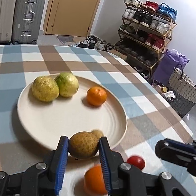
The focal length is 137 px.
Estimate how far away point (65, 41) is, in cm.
216.6
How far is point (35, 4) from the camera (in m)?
1.326
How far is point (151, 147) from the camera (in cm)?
29.2
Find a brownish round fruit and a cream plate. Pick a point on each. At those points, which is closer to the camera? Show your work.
Brownish round fruit: pixel (83, 145), depth ≈ 11.8 cm
Cream plate: pixel (69, 118), depth ≈ 28.2 cm
Depths: 11.8 < 28.2
Closer to the camera: brownish round fruit
